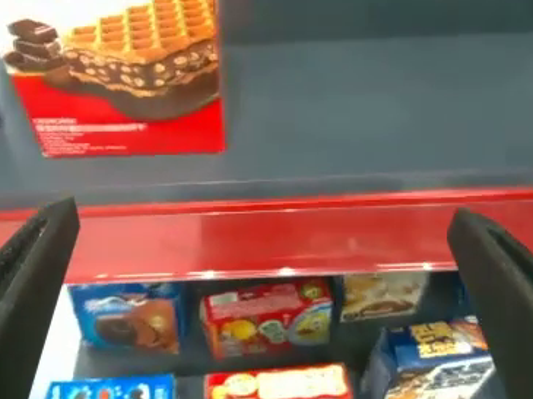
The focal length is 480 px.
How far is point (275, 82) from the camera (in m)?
0.28
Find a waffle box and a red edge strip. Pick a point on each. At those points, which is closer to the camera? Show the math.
Waffle box: pixel (105, 43), depth ≈ 19.5 cm
Red edge strip: pixel (368, 233), depth ≈ 23.0 cm
Depths: 19.5 < 23.0
Closer: waffle box
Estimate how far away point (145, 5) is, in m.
0.18
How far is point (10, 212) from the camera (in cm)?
23.0
